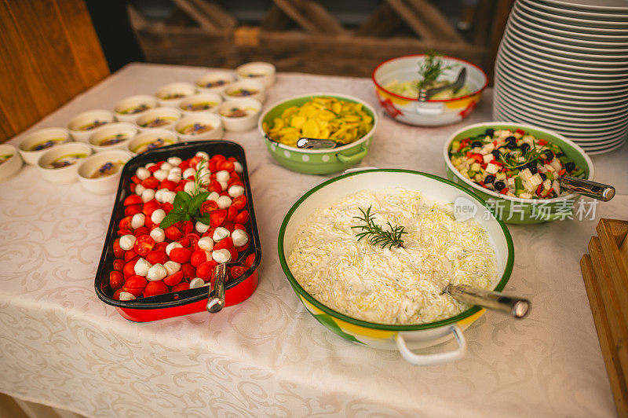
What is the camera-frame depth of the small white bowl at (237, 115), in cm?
148.7
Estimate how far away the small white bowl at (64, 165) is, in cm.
130.5
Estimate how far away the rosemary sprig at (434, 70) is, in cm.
142.9
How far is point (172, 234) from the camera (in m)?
0.929
